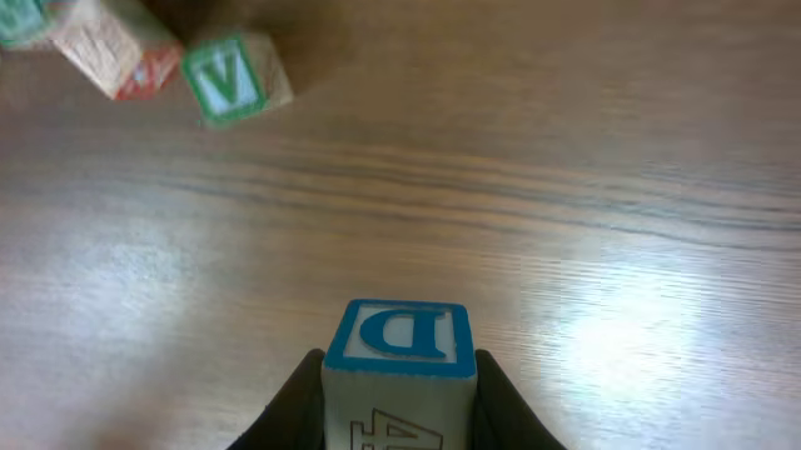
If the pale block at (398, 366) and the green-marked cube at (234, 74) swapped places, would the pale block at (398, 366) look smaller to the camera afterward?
yes
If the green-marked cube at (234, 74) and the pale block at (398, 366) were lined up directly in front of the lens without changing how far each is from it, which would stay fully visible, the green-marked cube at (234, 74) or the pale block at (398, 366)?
the pale block
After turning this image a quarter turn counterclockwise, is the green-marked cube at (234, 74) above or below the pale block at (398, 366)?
below
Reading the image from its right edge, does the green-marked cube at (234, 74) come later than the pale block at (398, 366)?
yes
